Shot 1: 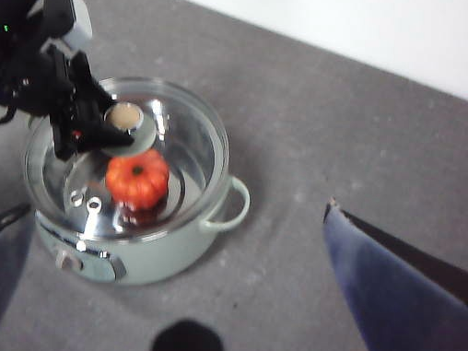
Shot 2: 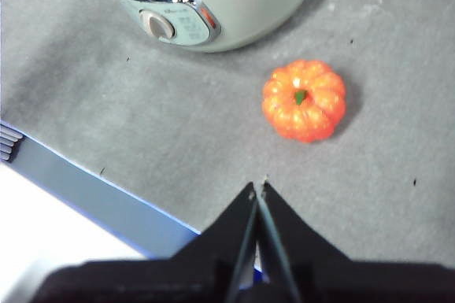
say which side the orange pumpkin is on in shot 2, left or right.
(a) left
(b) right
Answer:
(b)
